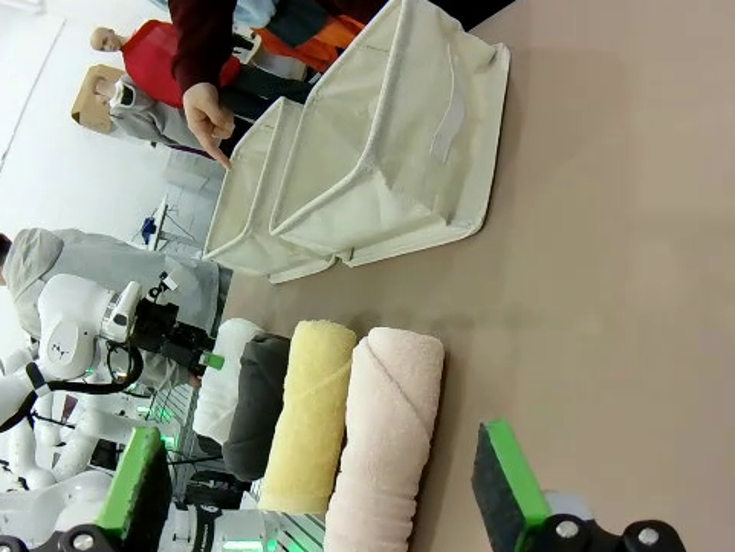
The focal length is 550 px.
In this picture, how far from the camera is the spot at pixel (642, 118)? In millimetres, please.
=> 367 millimetres
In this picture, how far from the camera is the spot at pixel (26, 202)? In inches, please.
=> 161.3 inches
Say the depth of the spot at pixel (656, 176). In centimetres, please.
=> 34.5 centimetres
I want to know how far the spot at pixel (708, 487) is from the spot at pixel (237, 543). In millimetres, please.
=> 941 millimetres
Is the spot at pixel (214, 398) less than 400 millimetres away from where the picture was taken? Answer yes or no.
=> No
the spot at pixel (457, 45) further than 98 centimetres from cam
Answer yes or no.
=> No
